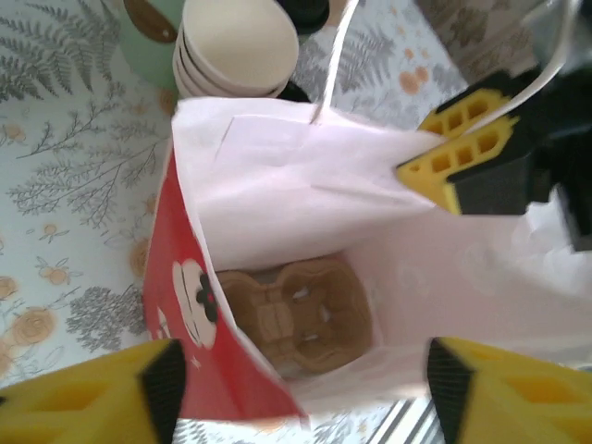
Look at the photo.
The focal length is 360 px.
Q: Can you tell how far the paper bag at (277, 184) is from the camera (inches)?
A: roughly 8.2 in
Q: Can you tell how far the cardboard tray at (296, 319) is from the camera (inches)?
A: roughly 14.1 in
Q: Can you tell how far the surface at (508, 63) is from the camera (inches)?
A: roughly 25.2 in
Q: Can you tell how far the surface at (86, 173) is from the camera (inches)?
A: roughly 13.3 in
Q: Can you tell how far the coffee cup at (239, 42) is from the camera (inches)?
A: roughly 10.3 in
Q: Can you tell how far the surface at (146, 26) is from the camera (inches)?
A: roughly 12.3 in
